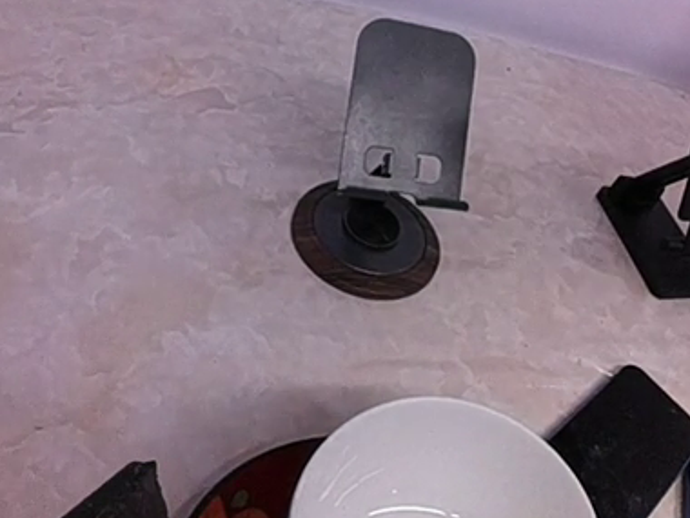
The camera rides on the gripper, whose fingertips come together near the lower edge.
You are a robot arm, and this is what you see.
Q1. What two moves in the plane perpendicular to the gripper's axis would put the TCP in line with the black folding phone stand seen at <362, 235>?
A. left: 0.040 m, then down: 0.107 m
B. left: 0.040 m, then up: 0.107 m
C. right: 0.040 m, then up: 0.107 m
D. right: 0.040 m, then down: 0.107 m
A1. A. left: 0.040 m, then down: 0.107 m

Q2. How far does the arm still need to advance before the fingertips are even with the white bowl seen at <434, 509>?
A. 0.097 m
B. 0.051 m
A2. A. 0.097 m

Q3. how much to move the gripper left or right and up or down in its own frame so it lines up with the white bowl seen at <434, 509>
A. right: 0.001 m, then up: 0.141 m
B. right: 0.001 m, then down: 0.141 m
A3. B. right: 0.001 m, then down: 0.141 m

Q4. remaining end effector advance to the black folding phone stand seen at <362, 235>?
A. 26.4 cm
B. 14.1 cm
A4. A. 26.4 cm

